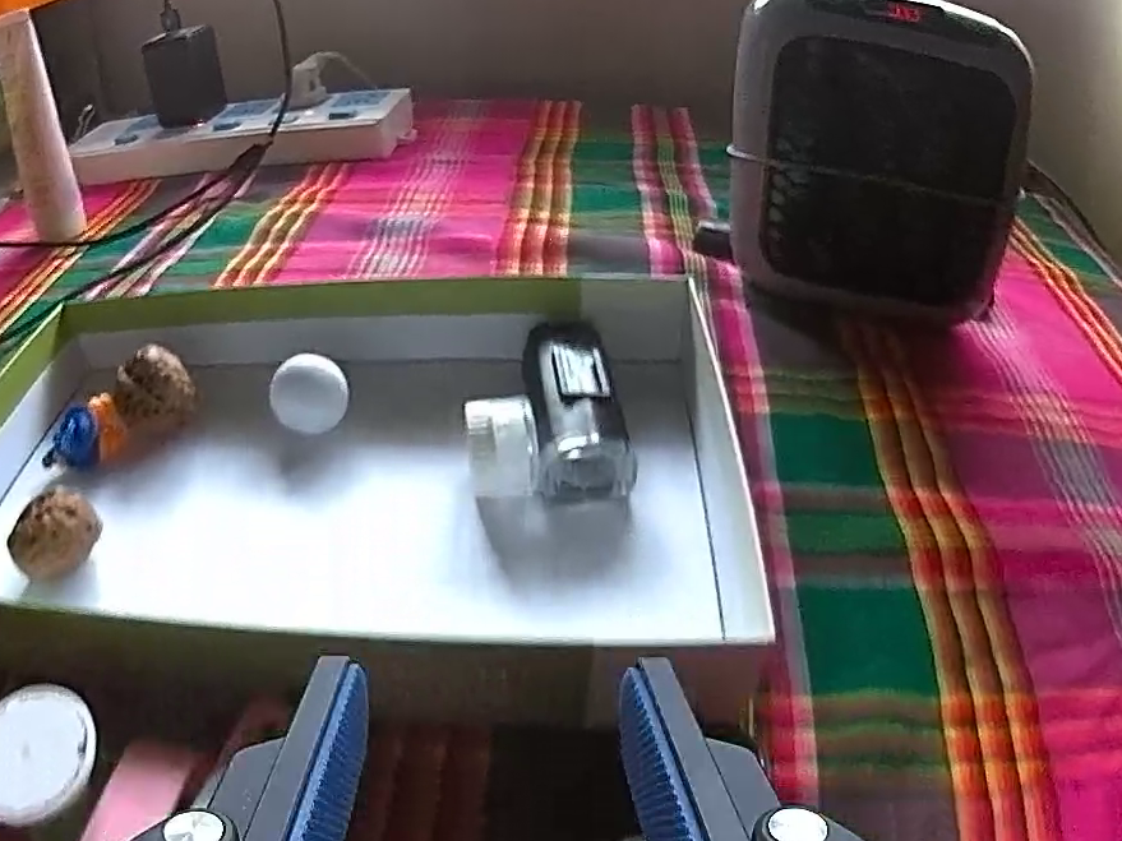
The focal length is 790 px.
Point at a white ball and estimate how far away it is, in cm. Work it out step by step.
Pixel: (310, 389)
Edges: (269, 394), (349, 394)
Span in pixels = 349 − 269 = 80 px
Actual span ≈ 2.6 cm
Distance from the camera = focal length × actual span / span in pixels = 790 × 2.6 / 80 = 25.7 cm
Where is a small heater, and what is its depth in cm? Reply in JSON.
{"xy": [877, 106], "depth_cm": 23.3}
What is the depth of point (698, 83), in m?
0.549
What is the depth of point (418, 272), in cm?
33.6
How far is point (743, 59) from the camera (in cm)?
25.4
